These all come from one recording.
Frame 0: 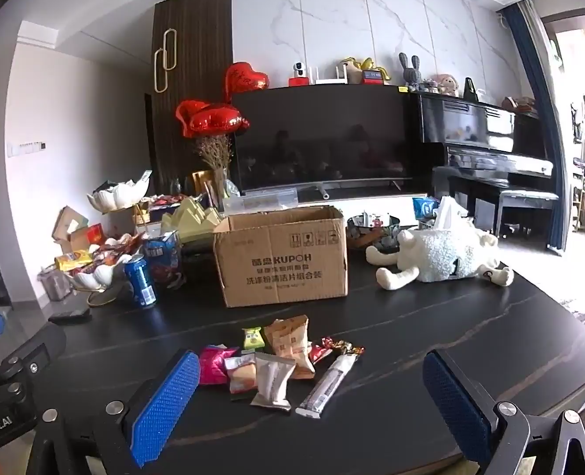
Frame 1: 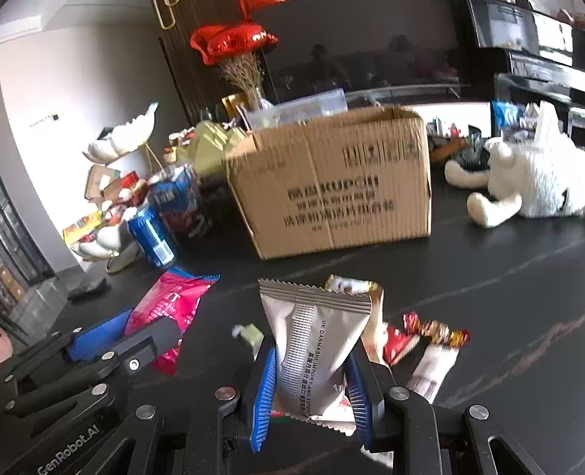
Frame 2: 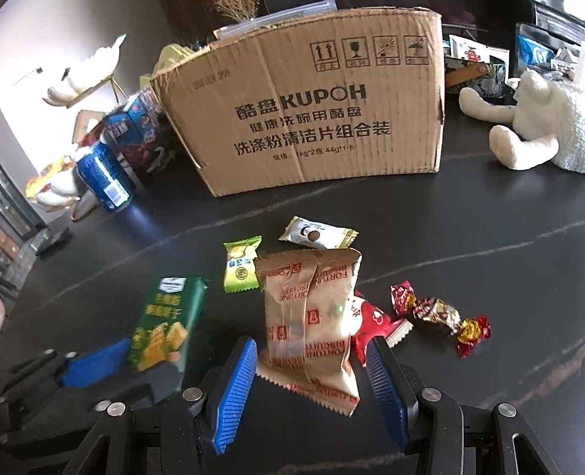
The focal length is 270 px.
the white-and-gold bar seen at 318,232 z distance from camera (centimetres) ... 19.9
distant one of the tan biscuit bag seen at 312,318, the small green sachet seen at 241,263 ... small green sachet
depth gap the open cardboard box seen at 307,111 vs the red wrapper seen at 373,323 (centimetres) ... 6.3
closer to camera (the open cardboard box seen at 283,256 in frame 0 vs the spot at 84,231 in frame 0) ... open cardboard box seen at 283,256 in frame 0
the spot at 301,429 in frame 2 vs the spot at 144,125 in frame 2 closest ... spot at 301,429 in frame 2
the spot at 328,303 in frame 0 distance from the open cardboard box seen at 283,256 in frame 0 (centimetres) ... 12.3
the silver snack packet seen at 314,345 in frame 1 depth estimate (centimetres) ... 9.9
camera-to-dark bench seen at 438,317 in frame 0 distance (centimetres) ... 39.2
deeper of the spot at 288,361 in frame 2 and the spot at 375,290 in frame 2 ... spot at 375,290 in frame 2
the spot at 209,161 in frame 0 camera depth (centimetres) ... 175.1
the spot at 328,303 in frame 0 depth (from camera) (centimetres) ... 48.5
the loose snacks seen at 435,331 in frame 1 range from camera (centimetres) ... 19.6
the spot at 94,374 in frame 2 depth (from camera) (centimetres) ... 11.4
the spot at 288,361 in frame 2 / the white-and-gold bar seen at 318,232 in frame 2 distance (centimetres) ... 10.3
